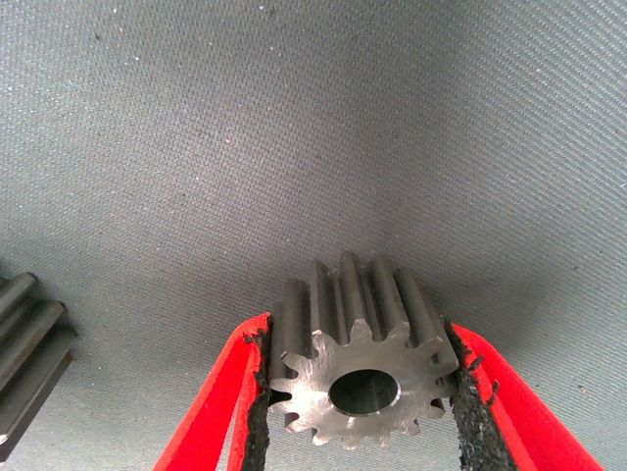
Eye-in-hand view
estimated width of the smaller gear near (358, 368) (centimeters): 4.0
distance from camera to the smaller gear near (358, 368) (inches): 3.0
